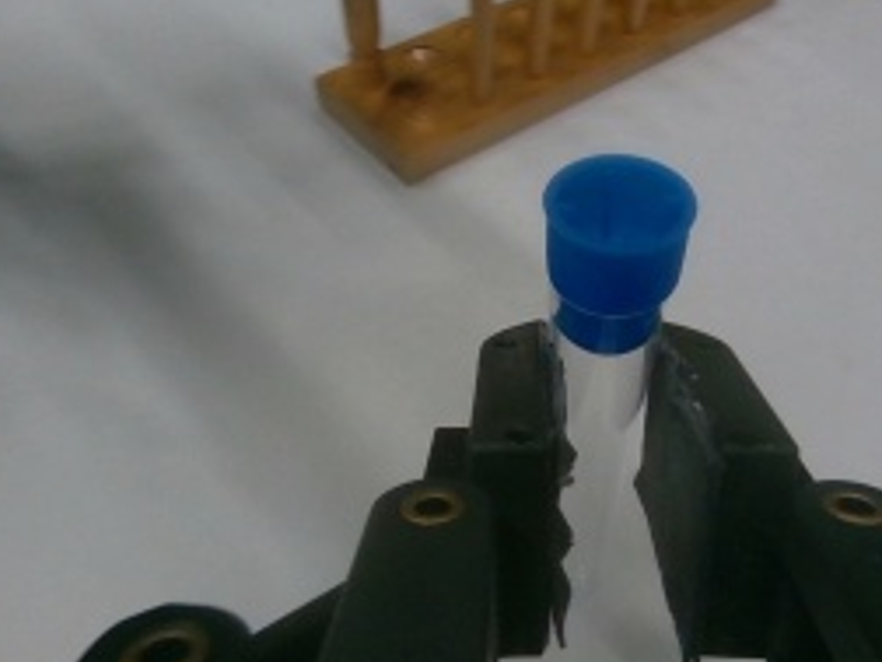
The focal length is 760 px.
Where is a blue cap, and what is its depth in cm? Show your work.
Pixel: (621, 201)
Edges: (619, 155), (619, 352)
Span in the image = 352 - 155 = 197 px
Real span ≈ 2.1 cm
Depth = focal length · real span / span in the image = 760 · 2.1 / 197 = 8.1 cm
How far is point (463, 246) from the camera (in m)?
0.284
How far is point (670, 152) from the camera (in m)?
0.325
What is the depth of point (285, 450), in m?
0.228
